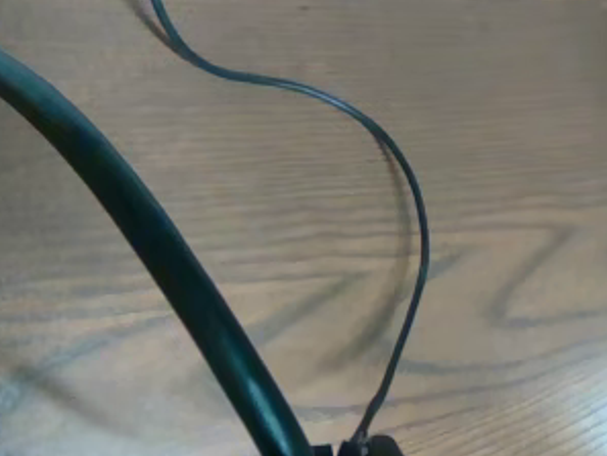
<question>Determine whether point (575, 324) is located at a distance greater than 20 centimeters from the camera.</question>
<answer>Yes</answer>
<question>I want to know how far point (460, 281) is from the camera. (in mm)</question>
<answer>416 millimeters</answer>
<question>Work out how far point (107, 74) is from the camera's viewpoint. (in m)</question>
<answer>0.334 meters</answer>
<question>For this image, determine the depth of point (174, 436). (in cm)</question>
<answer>31.2 centimeters</answer>
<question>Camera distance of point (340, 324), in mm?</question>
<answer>367 millimeters</answer>
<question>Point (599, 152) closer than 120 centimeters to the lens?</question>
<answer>Yes</answer>
